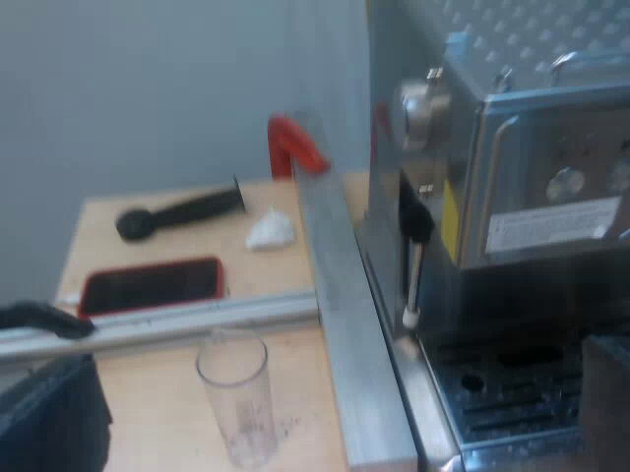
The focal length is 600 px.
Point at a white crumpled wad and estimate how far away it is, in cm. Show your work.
Pixel: (268, 230)
Edge pixels: (249, 232), (293, 226)
Span in pixels = sqrt((293 - 249)**2 + (232 - 226)**2) = 44 px
Physical span ~ 5.2 cm
Depth = focal length * physical span / span in pixels = 600 * 5.2 / 44 = 70.9 cm
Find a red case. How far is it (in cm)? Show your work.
Pixel: (150, 286)
Edge pixels: (81, 295), (224, 275)
Span in pixels = sqrt((224 - 81)**2 + (295 - 275)**2) = 144 px
Physical span ~ 14.7 cm
Depth = focal length * physical span / span in pixels = 600 * 14.7 / 144 = 61.2 cm
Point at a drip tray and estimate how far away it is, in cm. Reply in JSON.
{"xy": [511, 393], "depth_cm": 46.4}
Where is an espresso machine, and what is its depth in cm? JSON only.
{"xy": [532, 197], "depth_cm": 29.6}
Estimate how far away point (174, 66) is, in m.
0.79
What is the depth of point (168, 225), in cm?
72.8
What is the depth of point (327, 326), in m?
0.53
